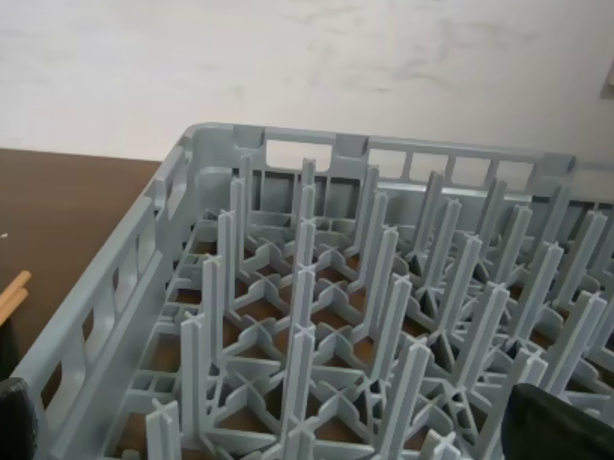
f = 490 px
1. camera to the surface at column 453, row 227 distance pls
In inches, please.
about 16.4 inches
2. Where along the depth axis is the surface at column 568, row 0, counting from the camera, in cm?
about 54.3 centimetres
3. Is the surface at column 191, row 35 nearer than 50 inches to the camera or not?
yes
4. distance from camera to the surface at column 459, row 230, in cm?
about 45.0 centimetres
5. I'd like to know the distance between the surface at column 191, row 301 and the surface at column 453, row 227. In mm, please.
about 223 millimetres
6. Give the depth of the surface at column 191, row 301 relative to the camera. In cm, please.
about 37.1 centimetres
